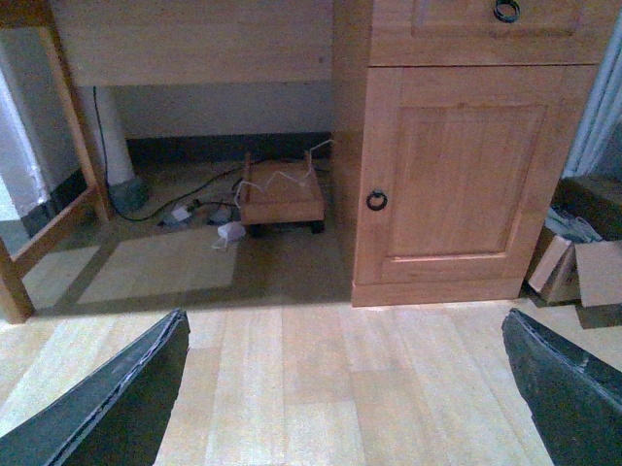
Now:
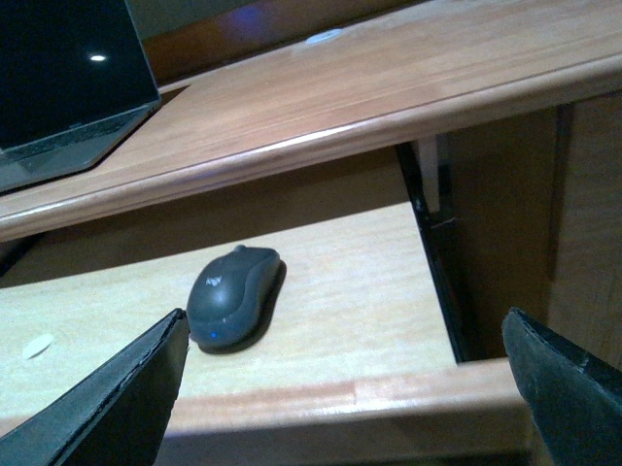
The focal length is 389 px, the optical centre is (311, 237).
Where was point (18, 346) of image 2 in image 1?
out of view
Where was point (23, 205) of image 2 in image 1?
out of view
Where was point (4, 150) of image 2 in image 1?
out of view
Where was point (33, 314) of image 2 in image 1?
out of view
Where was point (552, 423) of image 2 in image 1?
on the gripper
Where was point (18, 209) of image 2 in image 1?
out of view
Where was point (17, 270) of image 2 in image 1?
out of view
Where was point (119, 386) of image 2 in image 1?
on the gripper
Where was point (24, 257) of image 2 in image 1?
out of view
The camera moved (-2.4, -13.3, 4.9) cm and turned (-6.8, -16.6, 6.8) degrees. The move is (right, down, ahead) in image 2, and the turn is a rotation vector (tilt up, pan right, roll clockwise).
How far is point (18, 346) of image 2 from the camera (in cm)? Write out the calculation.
Same point in image 1: out of view, so can't triangulate
Depth: about 32.6 cm
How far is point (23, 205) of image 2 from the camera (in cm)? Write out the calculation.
Same point in image 1: out of view, so can't triangulate
Depth: about 36.2 cm
